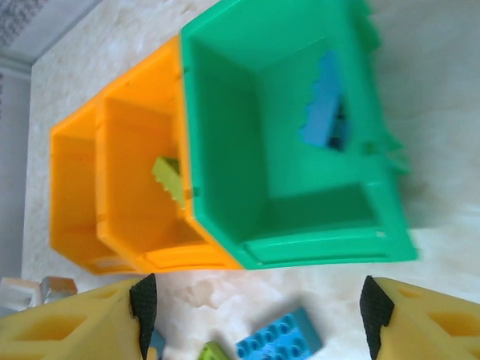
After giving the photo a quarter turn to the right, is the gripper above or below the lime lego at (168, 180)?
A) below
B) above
A
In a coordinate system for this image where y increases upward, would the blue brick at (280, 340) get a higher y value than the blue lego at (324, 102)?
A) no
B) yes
A
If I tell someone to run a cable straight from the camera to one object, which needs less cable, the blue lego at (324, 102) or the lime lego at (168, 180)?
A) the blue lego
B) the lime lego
A
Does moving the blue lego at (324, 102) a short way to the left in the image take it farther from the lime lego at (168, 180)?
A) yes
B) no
B
